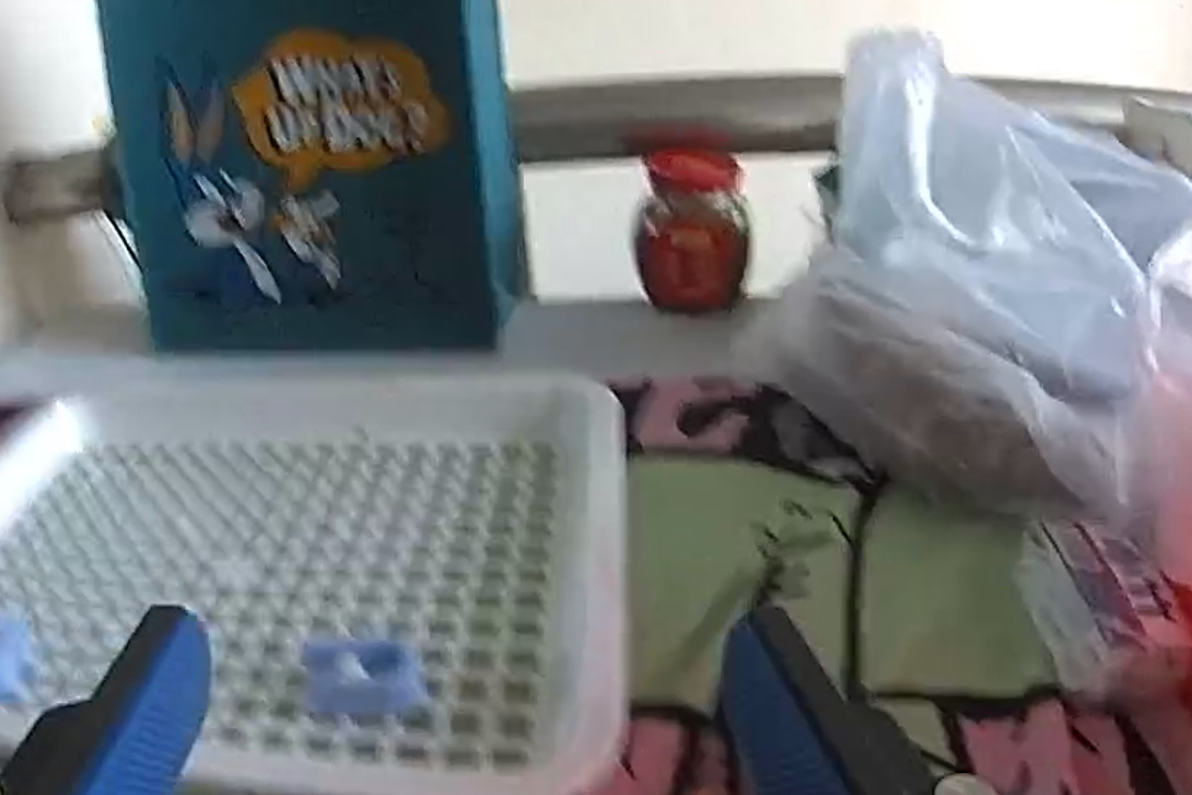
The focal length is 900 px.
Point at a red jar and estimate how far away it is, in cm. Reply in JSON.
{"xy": [692, 242], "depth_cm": 56.7}
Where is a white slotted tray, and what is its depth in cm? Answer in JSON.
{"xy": [448, 512], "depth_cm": 39.2}
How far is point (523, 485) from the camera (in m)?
0.406
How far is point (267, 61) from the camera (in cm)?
54.4
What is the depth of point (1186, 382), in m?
0.226
